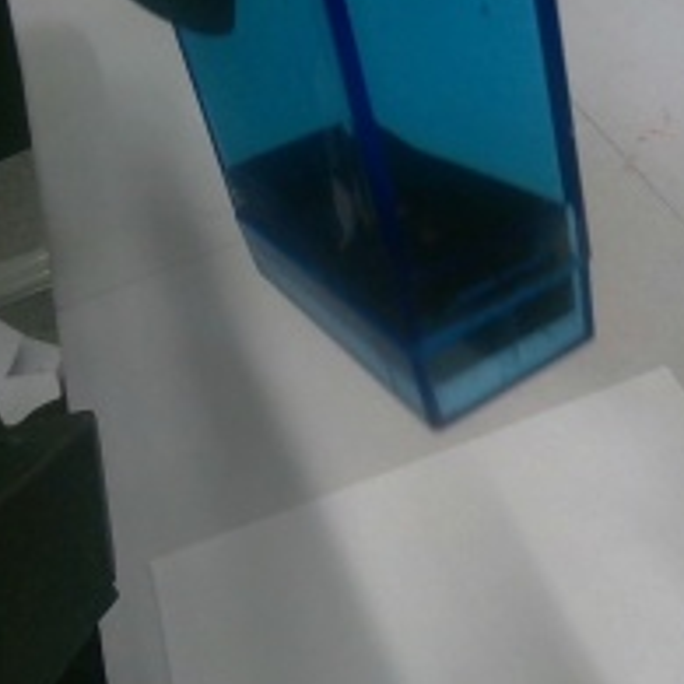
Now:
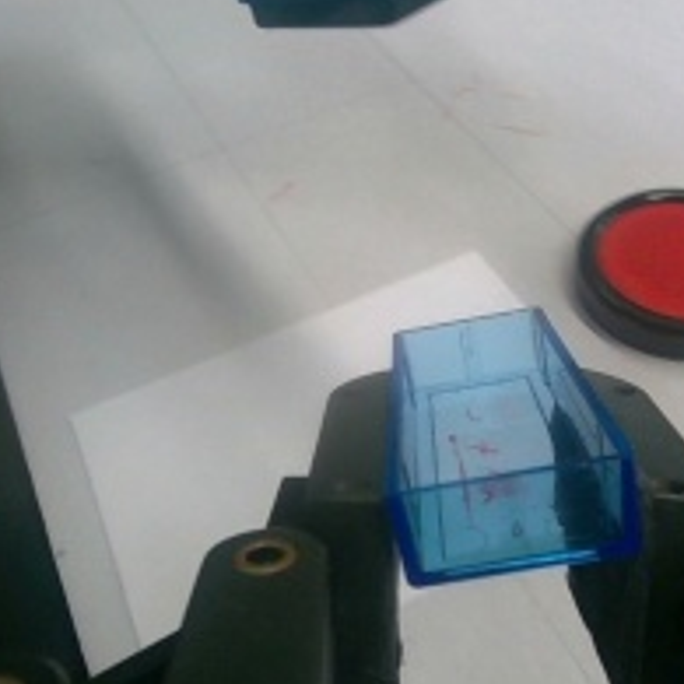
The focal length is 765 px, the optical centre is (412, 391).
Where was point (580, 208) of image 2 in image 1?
out of view
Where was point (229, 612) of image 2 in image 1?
on the gripper
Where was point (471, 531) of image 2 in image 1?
moved
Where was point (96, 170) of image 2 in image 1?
[206, 226]
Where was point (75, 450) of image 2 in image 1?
[157, 611]
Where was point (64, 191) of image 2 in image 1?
[170, 252]
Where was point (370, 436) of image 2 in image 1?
on the gripper
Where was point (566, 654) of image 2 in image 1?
out of view
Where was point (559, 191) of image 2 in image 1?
out of view
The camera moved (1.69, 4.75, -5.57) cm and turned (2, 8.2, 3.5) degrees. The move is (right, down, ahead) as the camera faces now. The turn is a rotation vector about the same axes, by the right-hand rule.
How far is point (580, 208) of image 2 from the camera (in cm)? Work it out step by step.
Same point in image 1: out of view, so can't triangulate
Depth by eye ≈ 28.7 cm
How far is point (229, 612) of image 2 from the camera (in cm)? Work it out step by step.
Same point in image 1: it moves with the camera, so can't triangulate
Depth by eye ≈ 6.3 cm
